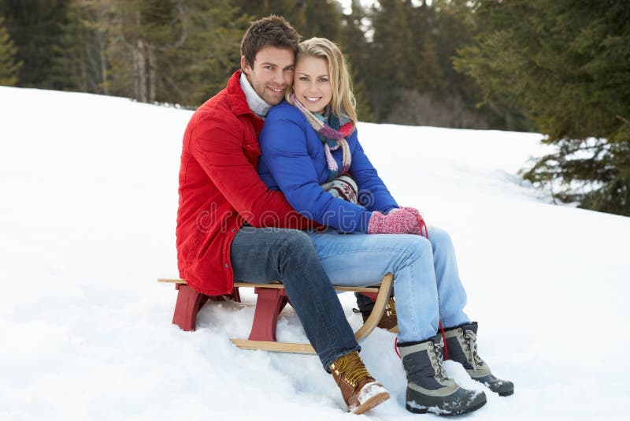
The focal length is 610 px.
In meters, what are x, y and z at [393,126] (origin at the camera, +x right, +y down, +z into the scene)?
(1.86, -1.99, 14.48)

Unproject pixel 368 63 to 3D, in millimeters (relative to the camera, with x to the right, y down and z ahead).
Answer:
(3281, -9066, 37688)

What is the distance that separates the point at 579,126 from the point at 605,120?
70cm

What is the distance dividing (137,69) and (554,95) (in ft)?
49.6

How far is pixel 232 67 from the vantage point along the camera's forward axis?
25172 millimetres

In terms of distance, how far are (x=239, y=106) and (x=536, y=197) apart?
772 cm

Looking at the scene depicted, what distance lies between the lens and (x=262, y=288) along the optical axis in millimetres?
2967

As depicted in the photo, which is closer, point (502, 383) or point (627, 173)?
point (502, 383)

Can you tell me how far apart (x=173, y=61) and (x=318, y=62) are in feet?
65.7

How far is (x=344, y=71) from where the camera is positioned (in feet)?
10.3

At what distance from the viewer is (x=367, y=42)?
1500 inches

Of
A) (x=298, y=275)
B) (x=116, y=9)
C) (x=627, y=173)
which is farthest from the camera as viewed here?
(x=116, y=9)

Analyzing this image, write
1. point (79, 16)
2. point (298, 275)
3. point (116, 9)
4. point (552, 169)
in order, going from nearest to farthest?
point (298, 275), point (552, 169), point (116, 9), point (79, 16)

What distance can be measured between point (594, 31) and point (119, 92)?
26.3 m

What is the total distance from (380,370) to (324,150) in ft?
3.68

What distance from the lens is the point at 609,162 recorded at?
8.62 m

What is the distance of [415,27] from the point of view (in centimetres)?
3888

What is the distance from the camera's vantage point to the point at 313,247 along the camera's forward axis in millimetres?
2762

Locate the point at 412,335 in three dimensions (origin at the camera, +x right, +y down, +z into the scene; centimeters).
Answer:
(43, 55, 270)

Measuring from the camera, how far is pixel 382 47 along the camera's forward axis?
3759cm

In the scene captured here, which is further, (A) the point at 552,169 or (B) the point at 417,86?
(B) the point at 417,86

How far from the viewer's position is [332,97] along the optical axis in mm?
3127

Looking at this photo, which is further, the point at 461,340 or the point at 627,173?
the point at 627,173
